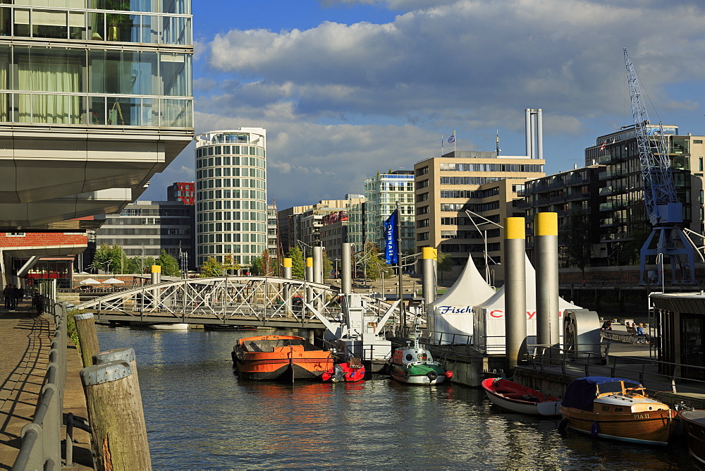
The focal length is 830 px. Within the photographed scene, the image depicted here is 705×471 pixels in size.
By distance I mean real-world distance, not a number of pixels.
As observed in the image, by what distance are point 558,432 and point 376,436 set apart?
6069mm

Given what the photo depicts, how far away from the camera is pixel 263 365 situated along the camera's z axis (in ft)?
147

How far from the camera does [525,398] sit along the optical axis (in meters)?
30.7

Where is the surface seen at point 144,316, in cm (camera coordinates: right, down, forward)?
(-1471, 570, 5828)

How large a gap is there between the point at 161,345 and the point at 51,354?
191 ft

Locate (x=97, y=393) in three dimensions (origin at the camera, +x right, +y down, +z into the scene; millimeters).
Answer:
(-2610, 1621, 8453)

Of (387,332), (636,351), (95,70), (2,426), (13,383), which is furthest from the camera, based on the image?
(387,332)

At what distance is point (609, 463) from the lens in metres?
22.6

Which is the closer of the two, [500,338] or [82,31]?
[82,31]

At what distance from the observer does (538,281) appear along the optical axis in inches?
1304

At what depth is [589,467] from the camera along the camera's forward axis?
22391 millimetres

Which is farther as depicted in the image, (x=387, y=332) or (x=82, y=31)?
(x=387, y=332)

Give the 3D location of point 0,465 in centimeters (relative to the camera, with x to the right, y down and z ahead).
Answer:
(-384, 250, 899)

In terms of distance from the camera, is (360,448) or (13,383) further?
(360,448)

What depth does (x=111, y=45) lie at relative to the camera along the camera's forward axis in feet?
91.4

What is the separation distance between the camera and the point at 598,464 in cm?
2262

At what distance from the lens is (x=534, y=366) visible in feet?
109

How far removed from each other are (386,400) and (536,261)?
9214 mm

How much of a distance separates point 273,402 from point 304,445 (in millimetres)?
10223

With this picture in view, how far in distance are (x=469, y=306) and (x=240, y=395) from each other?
16.1 metres

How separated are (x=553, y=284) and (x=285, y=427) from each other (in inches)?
471

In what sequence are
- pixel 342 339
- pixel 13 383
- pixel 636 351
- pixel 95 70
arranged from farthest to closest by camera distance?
pixel 342 339 → pixel 636 351 → pixel 95 70 → pixel 13 383

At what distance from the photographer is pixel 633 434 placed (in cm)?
2364
